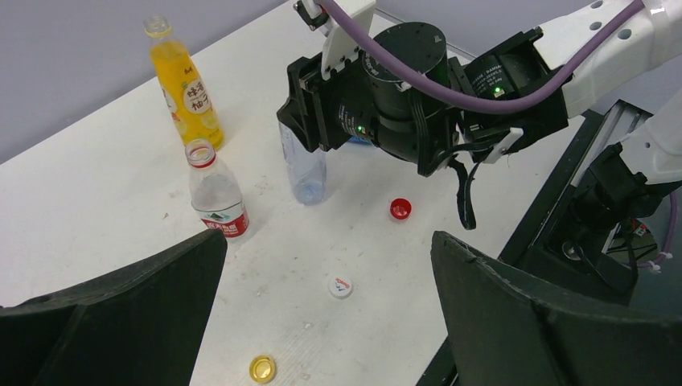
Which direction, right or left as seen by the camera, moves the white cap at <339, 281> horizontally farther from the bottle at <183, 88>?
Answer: right
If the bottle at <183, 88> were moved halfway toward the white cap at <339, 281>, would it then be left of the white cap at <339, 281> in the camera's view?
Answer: yes
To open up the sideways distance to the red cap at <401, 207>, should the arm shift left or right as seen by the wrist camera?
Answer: left
